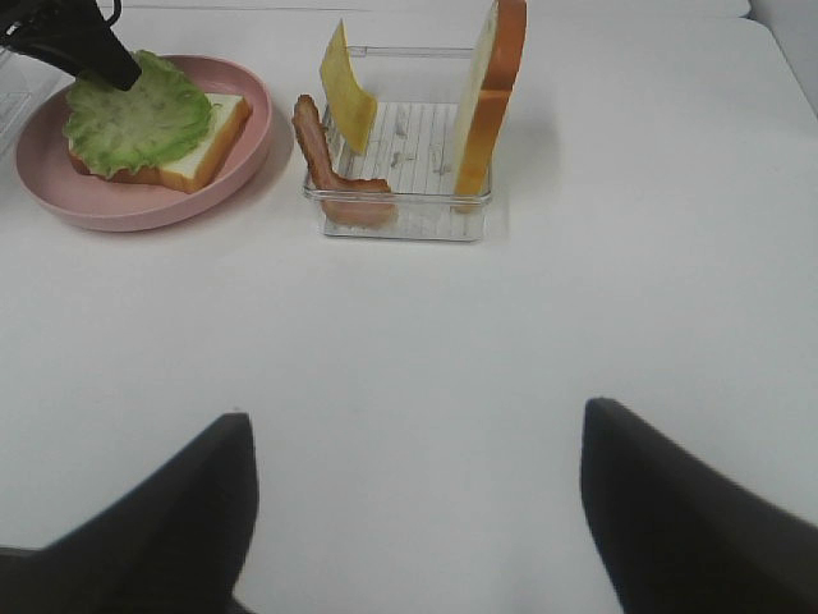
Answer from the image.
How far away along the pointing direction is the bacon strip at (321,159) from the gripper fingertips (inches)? 14.1 in
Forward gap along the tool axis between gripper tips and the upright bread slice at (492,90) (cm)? 32.5 cm
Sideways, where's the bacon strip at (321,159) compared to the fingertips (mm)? 56 mm to the left
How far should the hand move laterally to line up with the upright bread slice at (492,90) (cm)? 6.0 cm to the right
